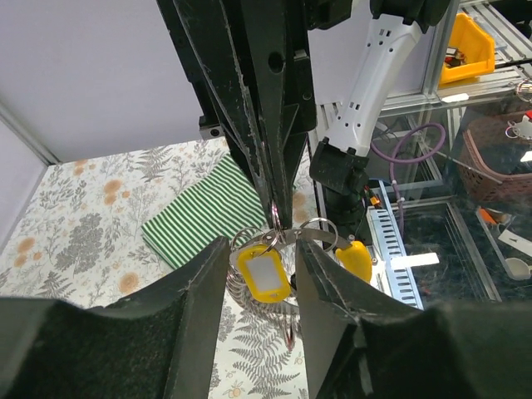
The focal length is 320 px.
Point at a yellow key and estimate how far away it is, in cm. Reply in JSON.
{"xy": [263, 270], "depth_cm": 17.3}
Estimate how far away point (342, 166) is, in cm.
49.4
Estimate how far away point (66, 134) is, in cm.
86.0
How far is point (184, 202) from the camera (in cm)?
67.4
